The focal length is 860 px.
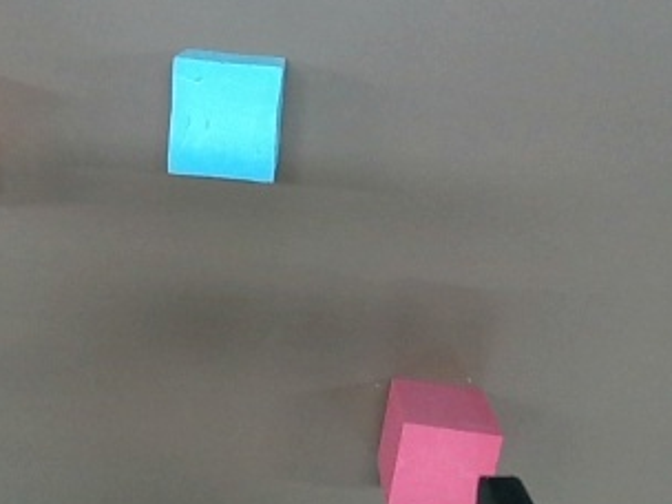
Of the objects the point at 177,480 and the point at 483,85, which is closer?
the point at 483,85

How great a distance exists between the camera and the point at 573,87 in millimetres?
507

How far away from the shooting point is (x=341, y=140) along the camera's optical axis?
509 millimetres

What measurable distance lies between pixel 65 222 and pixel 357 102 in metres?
0.19

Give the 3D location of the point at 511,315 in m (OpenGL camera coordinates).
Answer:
(0.109, -0.038, -0.550)

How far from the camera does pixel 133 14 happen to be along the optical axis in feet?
1.57

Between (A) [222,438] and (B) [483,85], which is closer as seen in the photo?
(B) [483,85]

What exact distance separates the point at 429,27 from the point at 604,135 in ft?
0.41

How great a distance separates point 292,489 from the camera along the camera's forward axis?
579 mm

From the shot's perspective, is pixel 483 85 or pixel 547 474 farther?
pixel 547 474

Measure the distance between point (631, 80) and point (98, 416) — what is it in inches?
15.34

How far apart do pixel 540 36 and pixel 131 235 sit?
0.27 meters

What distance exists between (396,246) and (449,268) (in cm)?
3.6

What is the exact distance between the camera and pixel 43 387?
0.55 metres

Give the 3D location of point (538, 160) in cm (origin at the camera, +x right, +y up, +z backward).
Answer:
(12.1, 5.6, -52.0)

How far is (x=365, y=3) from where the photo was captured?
48.5cm

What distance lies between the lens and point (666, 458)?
0.59m

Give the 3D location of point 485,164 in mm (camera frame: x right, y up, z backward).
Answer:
(89, 53, -519)

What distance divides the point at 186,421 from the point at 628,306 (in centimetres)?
28.9

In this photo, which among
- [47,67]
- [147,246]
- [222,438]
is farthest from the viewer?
[222,438]

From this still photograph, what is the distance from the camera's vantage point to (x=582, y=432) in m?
0.58

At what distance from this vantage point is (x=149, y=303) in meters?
0.53

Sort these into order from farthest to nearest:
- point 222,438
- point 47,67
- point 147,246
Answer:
point 222,438, point 147,246, point 47,67
